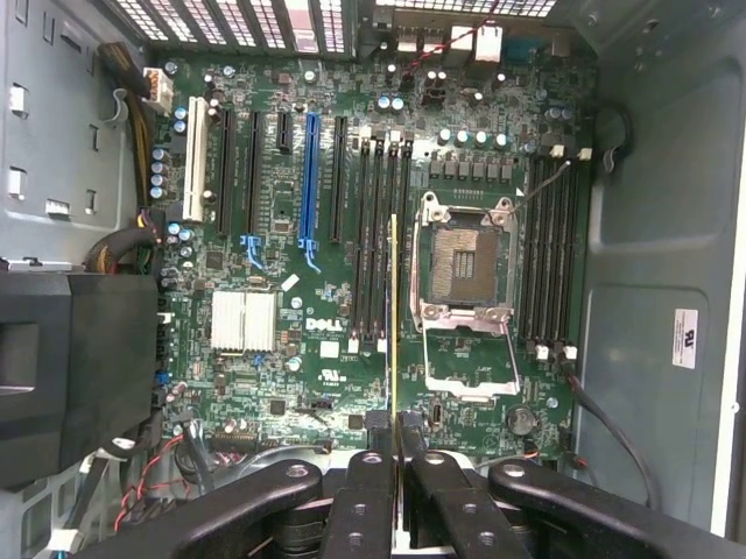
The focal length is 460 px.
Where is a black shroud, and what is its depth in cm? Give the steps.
Position in the image: (69, 373)
Edge pixels: (78, 273), (78, 460)
Span in the image = 460 - 273 = 187 px
Real span ≈ 9.9 cm
Distance from the camera = focal length × real span / span in the image = 460 × 9.9 / 187 = 24.4 cm
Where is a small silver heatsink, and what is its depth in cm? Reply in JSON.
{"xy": [245, 320], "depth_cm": 33.2}
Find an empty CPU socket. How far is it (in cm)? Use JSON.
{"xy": [467, 273], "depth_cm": 33.9}
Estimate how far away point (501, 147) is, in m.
0.336
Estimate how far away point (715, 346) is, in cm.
21.5
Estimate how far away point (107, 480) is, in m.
0.300
